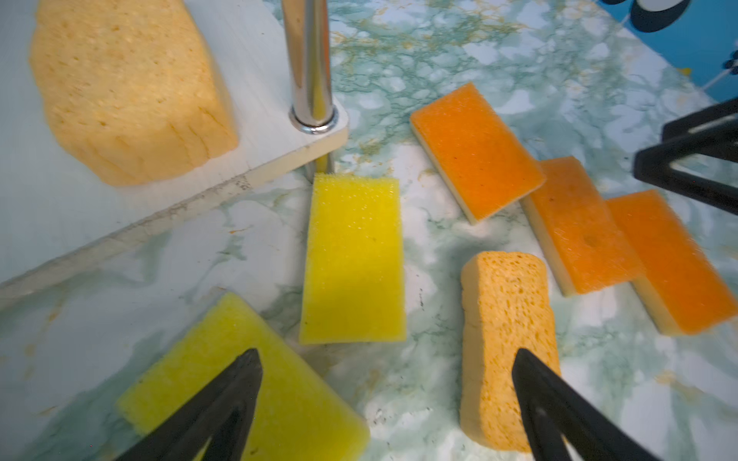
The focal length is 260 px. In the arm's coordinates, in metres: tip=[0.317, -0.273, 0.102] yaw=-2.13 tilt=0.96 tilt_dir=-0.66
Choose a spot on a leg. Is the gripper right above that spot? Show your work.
Leg: pixel (309, 63)
Spot straight below the gripper: (361, 361)
Offset right in the picture ≈ -0.039 m
Offset up in the picture ≈ 0.123 m
Picture right, in the arm's axes = (cos(yaw), sin(yaw)) = (cos(-2.13), sin(-2.13)) = (-0.531, -0.848)
Picture up, in the arm's axes = (-sin(yaw), cos(yaw)) = (0.848, -0.531)
Move = offset right × picture right + offset up × picture up = -0.039 × (-0.531, -0.848) + 0.123 × (0.848, -0.531) = (0.125, -0.032) m
New position = tip + move = (0.317, -0.273) + (0.125, -0.032) = (0.442, -0.305) m
Distance to move = √(0.125² + (-0.032)²) = 0.129 m
Lined up (within 0.02 m)? 0.129 ≥ 0.02, so no
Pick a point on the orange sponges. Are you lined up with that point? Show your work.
Orange sponges: pixel (579, 228)
Spot straight below the gripper: (361, 361)
Offset right in the picture ≈ 0.181 m
Offset up in the picture ≈ 0.094 m
Picture right, in the arm's axes = (cos(yaw), sin(yaw)) = (cos(-2.13), sin(-2.13)) = (-0.531, -0.848)
Picture up, in the arm's axes = (-sin(yaw), cos(yaw)) = (0.848, -0.531)
Move = offset right × picture right + offset up × picture up = 0.181 × (-0.531, -0.848) + 0.094 × (0.848, -0.531) = (-0.016, -0.203) m
New position = tip + move = (0.317, -0.273) + (-0.016, -0.203) = (0.301, -0.476) m
Distance to move = √((-0.016)² + (-0.203)²) = 0.204 m
Lined up (within 0.02 m)? 0.204 ≥ 0.02, so no
